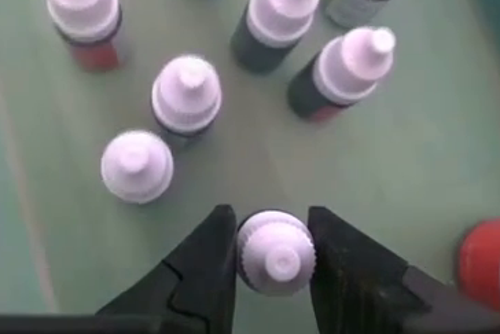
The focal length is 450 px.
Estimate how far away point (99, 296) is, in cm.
13.0
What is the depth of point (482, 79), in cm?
15.7
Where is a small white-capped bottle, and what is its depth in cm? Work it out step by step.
Position in the image: (341, 76)
Endpoints: (321, 50), (367, 96)
Span in the image = √((367 - 321)² + (96 - 50)²) = 65 px
True span ≈ 1.7 cm
Depth = focal length · true span / span in the image = 450 · 1.7 / 65 = 11.8 cm
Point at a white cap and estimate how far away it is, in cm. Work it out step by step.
Position in the image: (136, 157)
Endpoints: (100, 167), (172, 167)
Span in the image = 172 - 100 = 72 px
True span ≈ 1.6 cm
Depth = focal length · true span / span in the image = 450 · 1.6 / 72 = 10.0 cm
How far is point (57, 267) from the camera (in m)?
0.130
